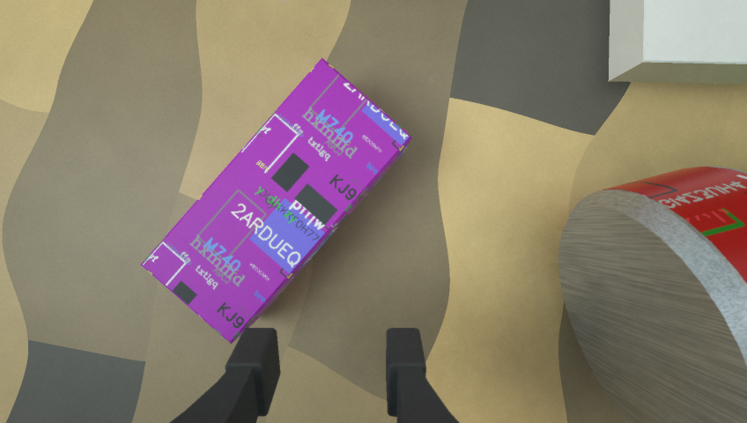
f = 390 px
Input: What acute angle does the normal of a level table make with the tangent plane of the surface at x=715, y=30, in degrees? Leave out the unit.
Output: 90
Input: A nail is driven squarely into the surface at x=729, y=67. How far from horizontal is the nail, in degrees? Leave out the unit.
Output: 2
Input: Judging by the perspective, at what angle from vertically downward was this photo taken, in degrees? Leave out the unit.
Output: 0
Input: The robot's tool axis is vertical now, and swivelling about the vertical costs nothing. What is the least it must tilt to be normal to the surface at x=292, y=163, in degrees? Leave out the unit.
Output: 0
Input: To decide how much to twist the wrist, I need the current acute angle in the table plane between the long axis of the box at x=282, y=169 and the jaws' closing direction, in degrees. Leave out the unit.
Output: 49
